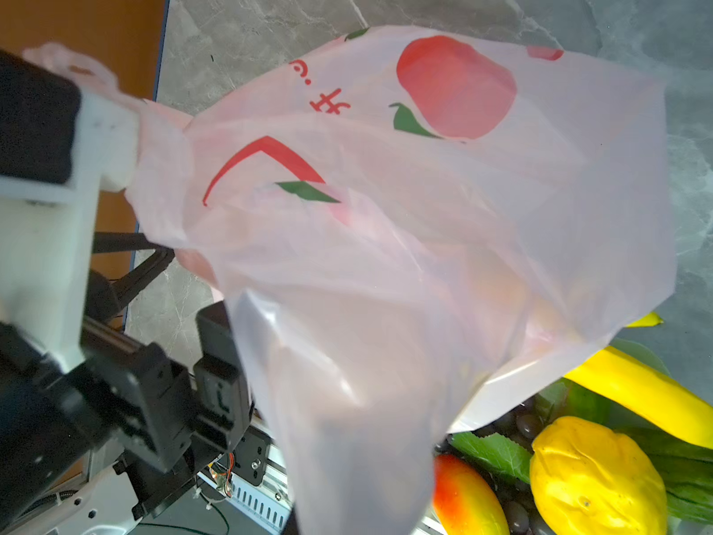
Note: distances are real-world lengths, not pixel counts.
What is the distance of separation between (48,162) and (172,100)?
0.527 meters

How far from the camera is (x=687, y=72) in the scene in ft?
0.909

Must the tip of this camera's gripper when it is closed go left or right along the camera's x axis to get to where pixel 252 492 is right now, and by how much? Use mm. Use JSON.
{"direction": "left", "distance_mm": 152}

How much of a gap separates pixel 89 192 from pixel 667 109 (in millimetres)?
431

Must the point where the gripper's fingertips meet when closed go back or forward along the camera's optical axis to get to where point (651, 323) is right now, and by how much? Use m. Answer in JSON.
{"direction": "forward", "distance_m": 0.120}

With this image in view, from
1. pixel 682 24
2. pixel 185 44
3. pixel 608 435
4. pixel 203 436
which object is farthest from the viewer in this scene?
pixel 185 44

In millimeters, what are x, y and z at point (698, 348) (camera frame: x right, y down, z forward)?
(300, 66, 279)

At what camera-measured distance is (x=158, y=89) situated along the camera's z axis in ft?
1.681

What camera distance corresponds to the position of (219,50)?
0.462 metres

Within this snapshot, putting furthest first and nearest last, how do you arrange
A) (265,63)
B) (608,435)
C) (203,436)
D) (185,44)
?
(185,44)
(265,63)
(608,435)
(203,436)

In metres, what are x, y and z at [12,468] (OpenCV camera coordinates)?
(-0.114, 0.062, 0.096)

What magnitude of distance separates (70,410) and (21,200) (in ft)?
0.239

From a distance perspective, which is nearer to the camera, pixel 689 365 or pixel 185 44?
pixel 689 365

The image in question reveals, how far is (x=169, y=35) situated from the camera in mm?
500

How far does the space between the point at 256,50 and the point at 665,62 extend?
47.6cm

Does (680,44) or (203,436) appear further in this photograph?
(680,44)

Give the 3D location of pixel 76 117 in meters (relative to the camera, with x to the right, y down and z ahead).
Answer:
(-0.090, -0.045, 0.091)

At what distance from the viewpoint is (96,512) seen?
0.330m

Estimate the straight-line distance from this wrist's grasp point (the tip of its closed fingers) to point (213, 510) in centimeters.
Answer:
53.8

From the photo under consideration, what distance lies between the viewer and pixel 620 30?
29.2cm

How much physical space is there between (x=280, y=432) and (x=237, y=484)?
475mm

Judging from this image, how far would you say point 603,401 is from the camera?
0.258m

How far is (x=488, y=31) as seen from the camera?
330 millimetres

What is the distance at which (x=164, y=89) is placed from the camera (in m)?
0.506

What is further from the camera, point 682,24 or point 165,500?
point 682,24

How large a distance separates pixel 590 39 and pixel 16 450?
0.479m

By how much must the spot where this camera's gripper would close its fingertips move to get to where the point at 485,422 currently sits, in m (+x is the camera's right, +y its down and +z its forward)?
(0.062, 0.017, 0.045)
